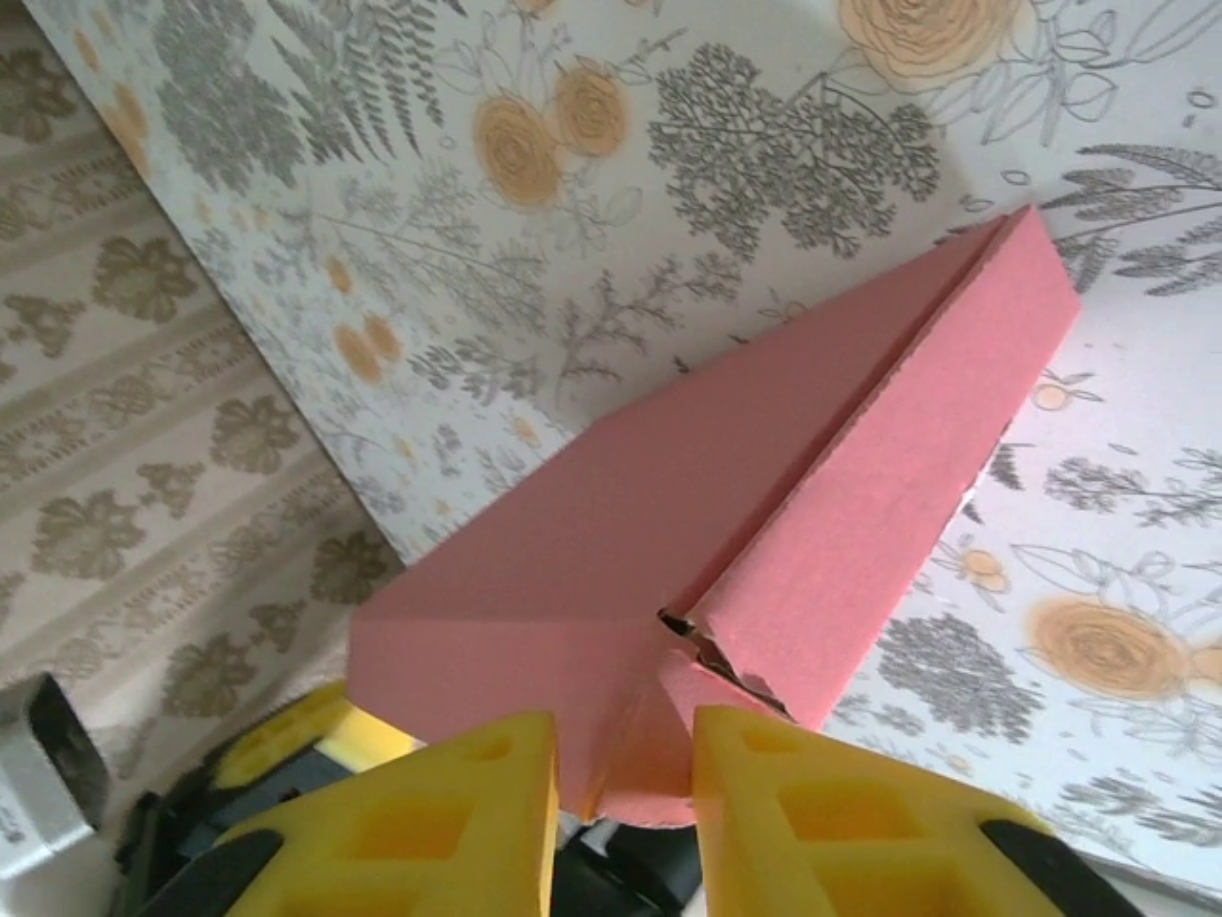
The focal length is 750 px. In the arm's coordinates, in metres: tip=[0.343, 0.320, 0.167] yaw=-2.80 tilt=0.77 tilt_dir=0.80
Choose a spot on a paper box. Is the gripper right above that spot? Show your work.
Paper box: at (770, 497)
Where the gripper would land: (792, 549)
Gap right in the image ≈ -0.009 m
Gap up in the image ≈ 0.000 m
Image right, in the arm's axes = (cos(yaw), sin(yaw)) = (cos(-2.80), sin(-2.80)) = (-0.942, -0.335)
Image up, in the arm's axes = (-sin(yaw), cos(yaw)) = (0.335, -0.942)
Move = gap right × image right + gap up × image up = -0.009 × (-0.942, -0.335) + 0.000 × (0.335, -0.942) = (0.008, 0.003) m
New position = tip + move = (0.343, 0.320) + (0.008, 0.003) = (0.351, 0.323) m
Length of the move = √(0.008² + 0.003²) = 0.009 m
Lined up (within 0.02 m)? 0.009 < 0.02, so yes
